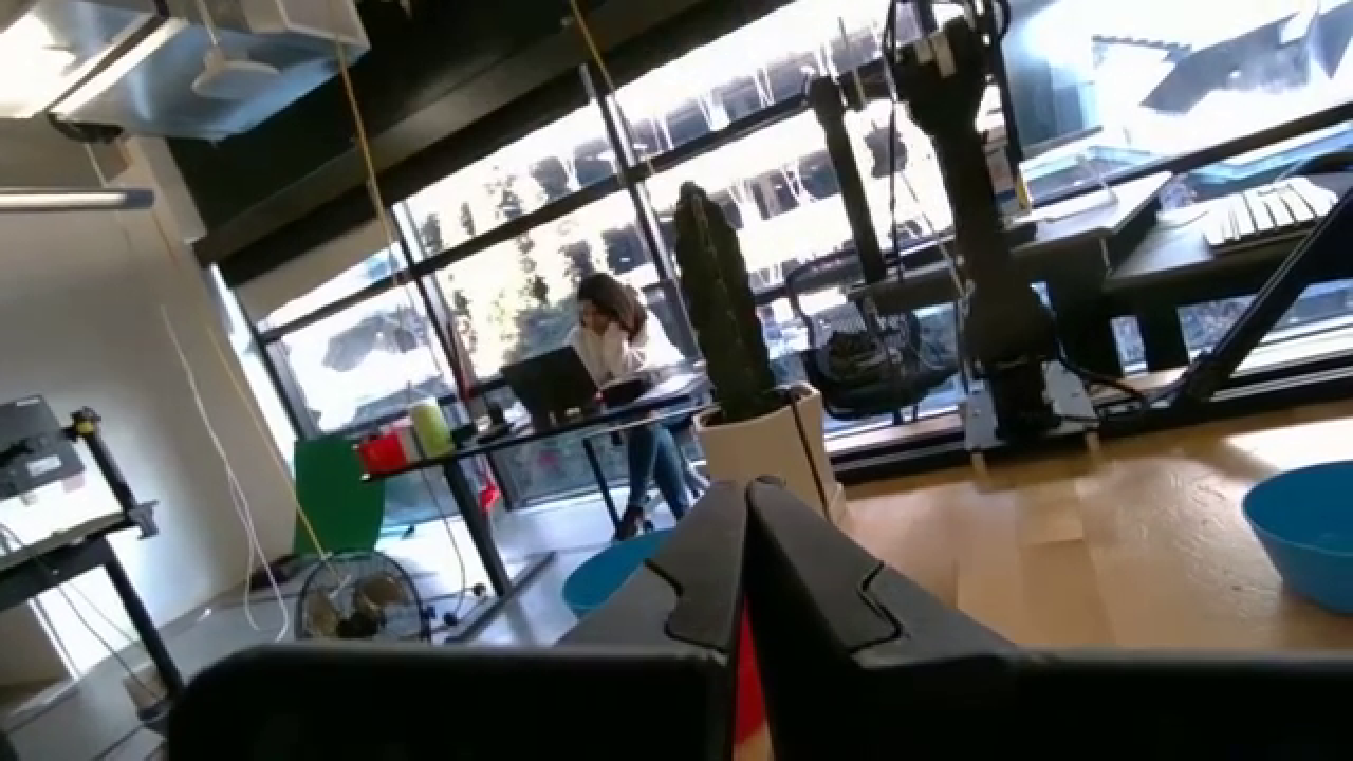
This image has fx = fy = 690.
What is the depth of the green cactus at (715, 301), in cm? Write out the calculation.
Actual size ≈ 6.6 cm
Edges: (688, 309), (751, 292)
Size in pixels = √((751 - 688)² + (309 - 292)²) = 65 px
Depth = focal length × actual size / size in pixels = 690 × 6.6 / 65 = 70.1 cm
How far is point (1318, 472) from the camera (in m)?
0.43
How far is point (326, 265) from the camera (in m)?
4.03
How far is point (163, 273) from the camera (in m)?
3.89
